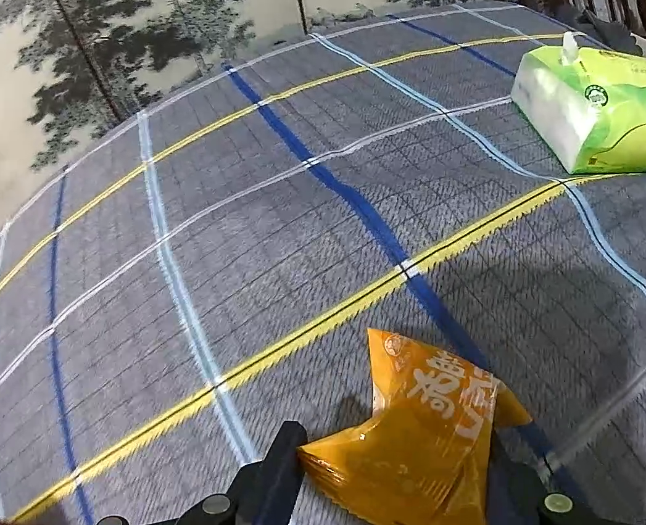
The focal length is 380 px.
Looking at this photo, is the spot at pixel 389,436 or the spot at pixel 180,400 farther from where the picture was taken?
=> the spot at pixel 180,400
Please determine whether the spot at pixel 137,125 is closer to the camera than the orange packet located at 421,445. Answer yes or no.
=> no
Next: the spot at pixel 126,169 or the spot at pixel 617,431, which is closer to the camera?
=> the spot at pixel 617,431
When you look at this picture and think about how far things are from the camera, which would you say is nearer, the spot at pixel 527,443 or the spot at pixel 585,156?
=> the spot at pixel 527,443
